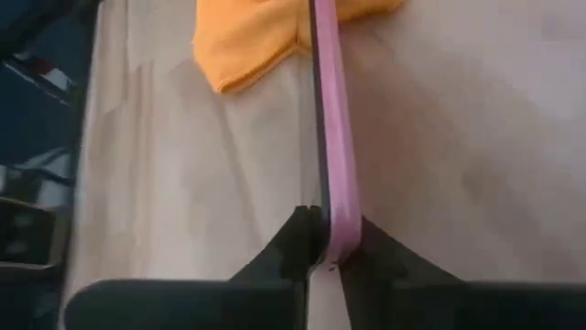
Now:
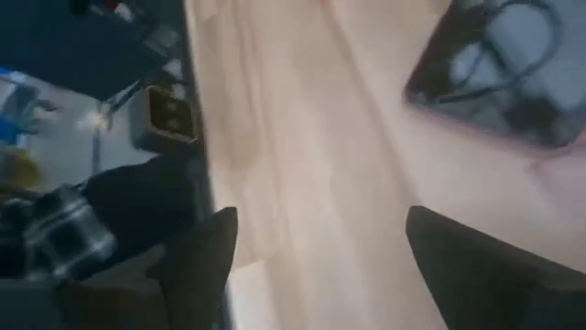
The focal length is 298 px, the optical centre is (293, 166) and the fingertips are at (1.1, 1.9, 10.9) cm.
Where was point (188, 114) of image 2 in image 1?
[48, 229]
